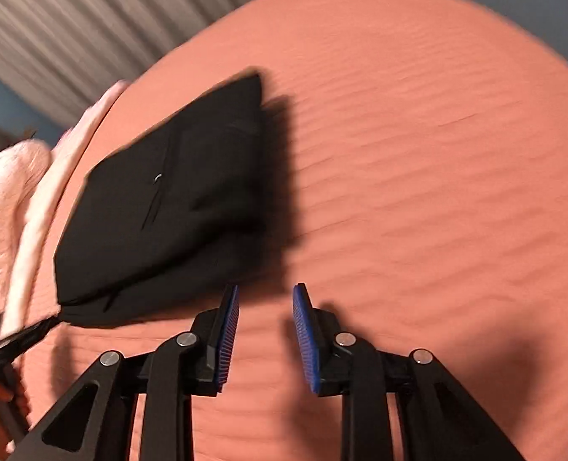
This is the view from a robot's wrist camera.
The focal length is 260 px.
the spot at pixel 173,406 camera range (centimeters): 4.7
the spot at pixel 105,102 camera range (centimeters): 84.9
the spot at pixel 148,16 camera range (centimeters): 92.2
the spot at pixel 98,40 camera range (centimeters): 95.0
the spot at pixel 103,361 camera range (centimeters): 5.8
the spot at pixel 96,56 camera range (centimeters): 103.3
